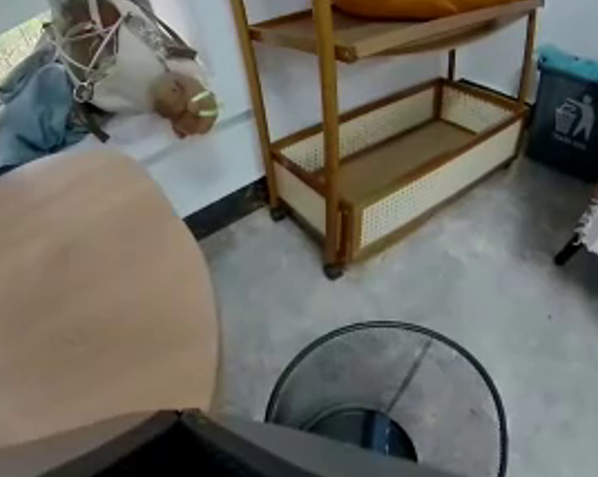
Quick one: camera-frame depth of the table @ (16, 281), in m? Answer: 0.199
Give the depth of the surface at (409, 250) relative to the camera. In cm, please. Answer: 80.5
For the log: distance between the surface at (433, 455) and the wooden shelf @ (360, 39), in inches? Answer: 24.8
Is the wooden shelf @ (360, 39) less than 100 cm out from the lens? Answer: Yes
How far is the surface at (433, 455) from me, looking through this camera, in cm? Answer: 50.4
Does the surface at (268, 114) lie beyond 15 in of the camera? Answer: Yes
